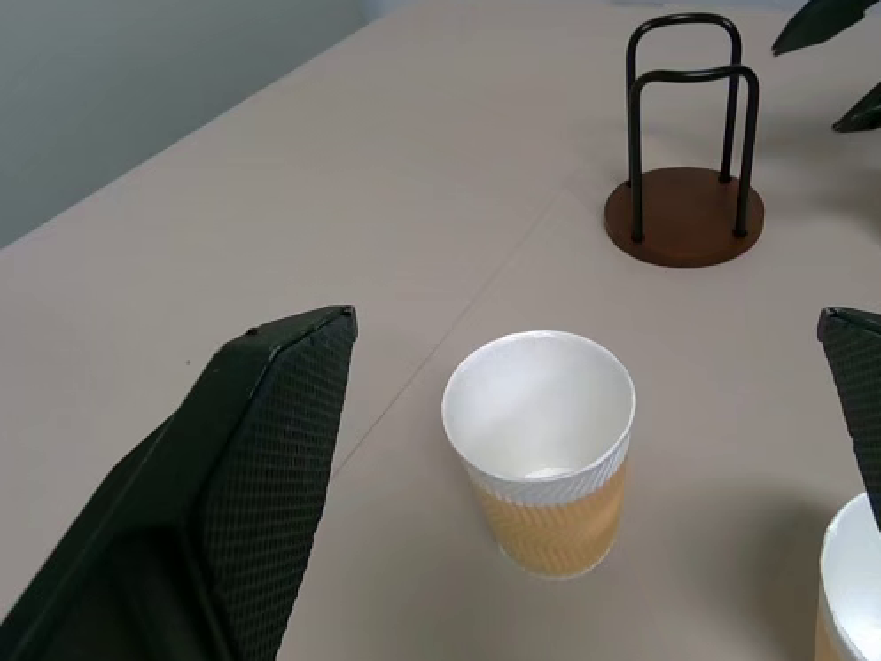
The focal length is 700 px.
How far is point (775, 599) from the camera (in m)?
0.273
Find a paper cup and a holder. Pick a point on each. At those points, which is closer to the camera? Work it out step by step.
Paper cup: at (539, 404), depth ~ 28.8 cm
Holder: at (706, 211), depth ~ 45.0 cm
Comparison: 28.8 < 45.0
Answer: paper cup
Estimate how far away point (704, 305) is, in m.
0.400
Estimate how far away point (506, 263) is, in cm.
45.0
